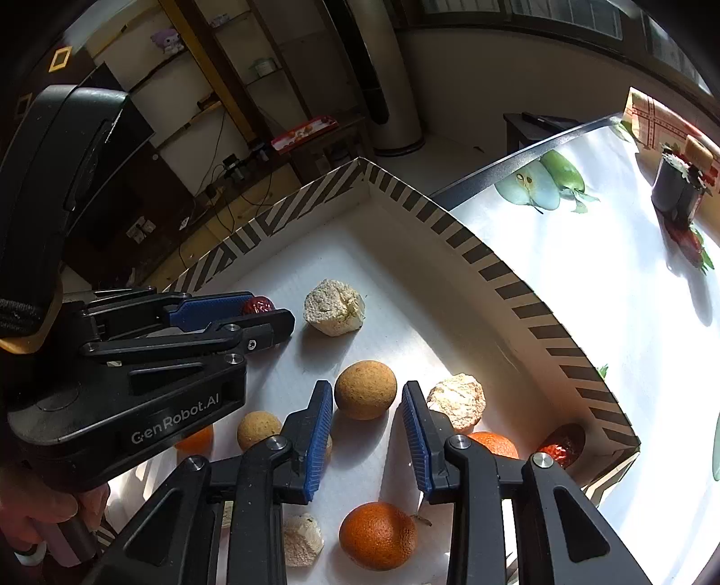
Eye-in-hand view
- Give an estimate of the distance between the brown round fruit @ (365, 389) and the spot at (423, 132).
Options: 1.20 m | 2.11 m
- 2.11 m
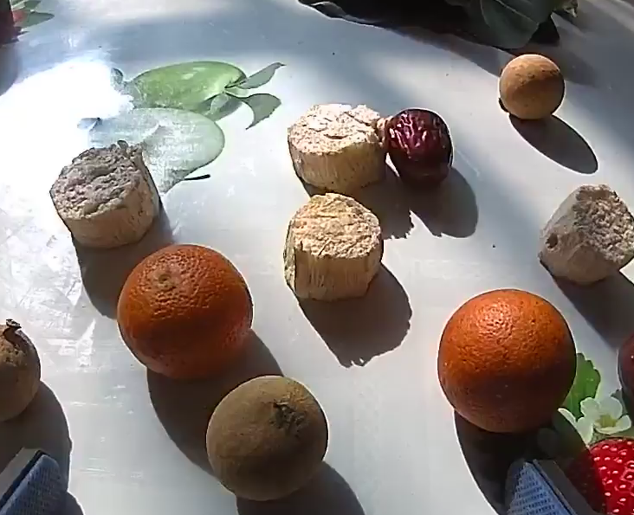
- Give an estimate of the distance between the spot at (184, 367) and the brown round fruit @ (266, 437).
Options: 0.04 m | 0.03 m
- 0.03 m
